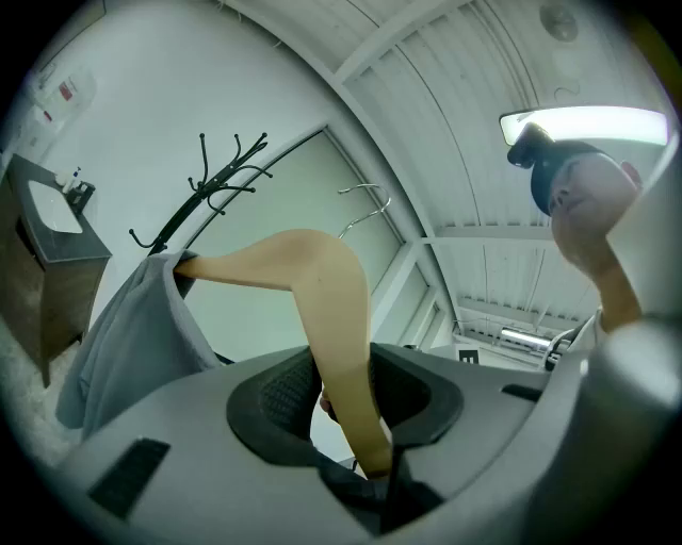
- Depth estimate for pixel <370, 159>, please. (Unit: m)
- Somewhere near 1.266 m.
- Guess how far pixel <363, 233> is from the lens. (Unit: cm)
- It's 155.2 cm away.
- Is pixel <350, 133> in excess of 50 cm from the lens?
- yep
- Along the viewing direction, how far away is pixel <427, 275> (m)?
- 2.177 m from the camera.
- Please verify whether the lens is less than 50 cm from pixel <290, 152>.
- nope
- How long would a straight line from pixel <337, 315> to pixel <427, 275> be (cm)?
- Approximately 243.2 cm.
